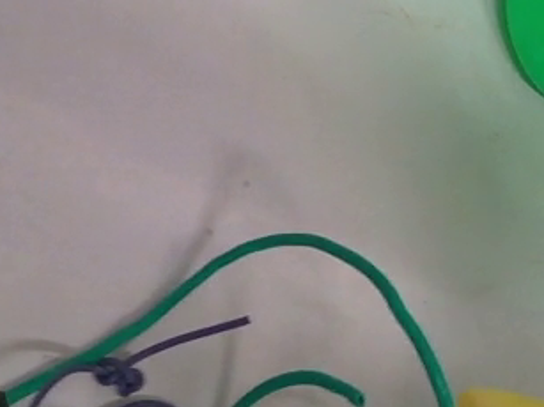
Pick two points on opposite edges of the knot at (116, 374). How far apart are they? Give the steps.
Actual size ≈ 1.2 cm
Edges: (96, 363), (141, 388)
Size in the image = √((141 − 96)² + (388 − 363)²) = 51 px
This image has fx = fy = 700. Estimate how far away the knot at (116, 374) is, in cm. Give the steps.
Distance = focal length × actual size ÷ size in the image = 700 × 1.2 ÷ 51 = 16.5 cm
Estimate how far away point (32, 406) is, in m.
0.144
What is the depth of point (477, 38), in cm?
22.8
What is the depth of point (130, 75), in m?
0.162
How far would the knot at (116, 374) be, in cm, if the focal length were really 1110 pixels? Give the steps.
Distance = focal length × actual size ÷ size in the image = 1110 × 1.2 ÷ 51 = 26.1 cm
